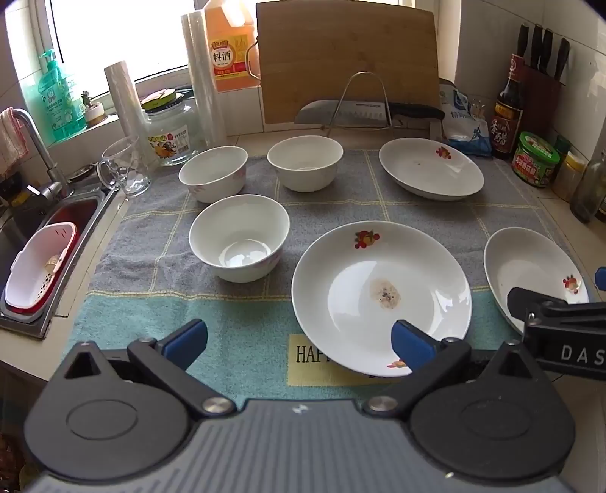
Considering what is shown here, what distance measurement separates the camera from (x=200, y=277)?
321 millimetres

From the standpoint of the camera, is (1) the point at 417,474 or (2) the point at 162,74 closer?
(1) the point at 417,474

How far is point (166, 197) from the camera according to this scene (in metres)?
0.441

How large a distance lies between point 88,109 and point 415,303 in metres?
0.840

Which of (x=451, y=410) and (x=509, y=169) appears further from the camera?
(x=509, y=169)

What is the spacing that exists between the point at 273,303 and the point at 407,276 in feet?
0.496

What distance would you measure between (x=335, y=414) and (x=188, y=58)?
0.560 m

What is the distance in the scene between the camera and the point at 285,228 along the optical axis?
0.304m

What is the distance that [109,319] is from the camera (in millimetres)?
288

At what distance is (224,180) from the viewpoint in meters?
0.369

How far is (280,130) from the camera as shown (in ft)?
1.905

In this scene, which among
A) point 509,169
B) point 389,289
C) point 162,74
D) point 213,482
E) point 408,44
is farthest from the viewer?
point 162,74

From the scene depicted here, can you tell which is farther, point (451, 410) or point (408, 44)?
point (408, 44)

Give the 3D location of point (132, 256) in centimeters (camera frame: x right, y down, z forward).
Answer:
(-23.6, 0.2, 35.1)

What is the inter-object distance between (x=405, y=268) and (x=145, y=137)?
52.7 cm

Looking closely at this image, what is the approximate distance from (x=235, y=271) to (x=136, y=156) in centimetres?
33.4

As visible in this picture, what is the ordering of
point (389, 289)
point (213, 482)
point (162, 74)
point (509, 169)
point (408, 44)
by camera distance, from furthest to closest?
point (162, 74) → point (509, 169) → point (408, 44) → point (389, 289) → point (213, 482)

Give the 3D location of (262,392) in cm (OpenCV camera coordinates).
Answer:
(-3.3, 12.4, 23.3)

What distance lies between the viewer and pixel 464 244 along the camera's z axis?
0.331 metres

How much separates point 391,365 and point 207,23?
64.1cm

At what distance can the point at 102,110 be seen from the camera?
0.534 m

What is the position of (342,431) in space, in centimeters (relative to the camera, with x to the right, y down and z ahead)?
(0.9, 3.7, 5.1)

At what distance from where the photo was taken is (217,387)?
9.29 inches
